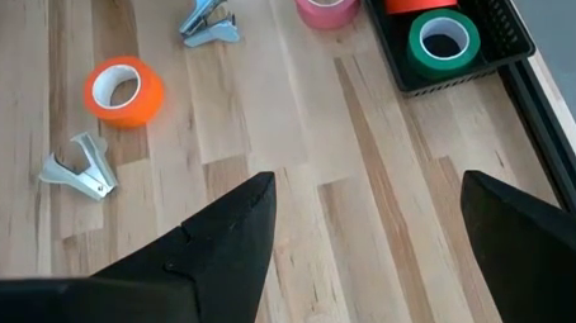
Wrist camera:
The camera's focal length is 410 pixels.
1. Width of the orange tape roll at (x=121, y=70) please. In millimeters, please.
65 millimeters.
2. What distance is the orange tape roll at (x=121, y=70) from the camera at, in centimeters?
36.5 centimeters.
